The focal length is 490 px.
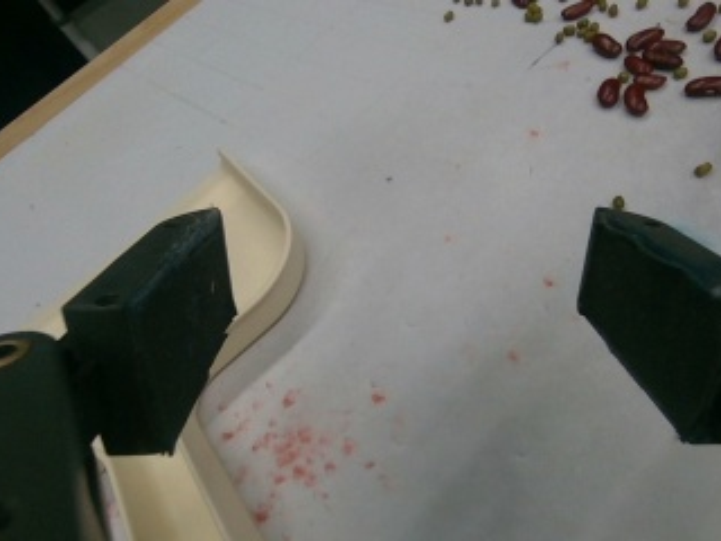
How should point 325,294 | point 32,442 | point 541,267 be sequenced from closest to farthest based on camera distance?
point 32,442 < point 541,267 < point 325,294

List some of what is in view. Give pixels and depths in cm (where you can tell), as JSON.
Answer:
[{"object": "beans", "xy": [681, 61], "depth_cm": 19.2}, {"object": "dustpan", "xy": [262, 264]}]

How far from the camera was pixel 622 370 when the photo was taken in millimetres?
141

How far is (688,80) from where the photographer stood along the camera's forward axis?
0.190 metres

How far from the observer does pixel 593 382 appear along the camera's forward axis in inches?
5.59

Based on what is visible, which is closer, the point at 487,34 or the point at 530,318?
the point at 530,318

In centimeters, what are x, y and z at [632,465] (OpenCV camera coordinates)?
(7.3, 5.2, 12.7)

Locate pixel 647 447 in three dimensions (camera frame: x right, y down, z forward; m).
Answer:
(0.078, 0.048, 0.128)

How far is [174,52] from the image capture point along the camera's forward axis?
14.00 inches

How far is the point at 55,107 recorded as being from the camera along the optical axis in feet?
1.352

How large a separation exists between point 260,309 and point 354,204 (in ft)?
0.212

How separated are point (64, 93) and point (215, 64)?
187mm

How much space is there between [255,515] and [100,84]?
0.340m

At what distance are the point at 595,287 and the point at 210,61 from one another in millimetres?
308

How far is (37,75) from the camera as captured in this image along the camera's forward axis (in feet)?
4.738

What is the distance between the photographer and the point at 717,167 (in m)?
0.165

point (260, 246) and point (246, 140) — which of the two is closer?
point (260, 246)

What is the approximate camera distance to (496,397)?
0.489ft
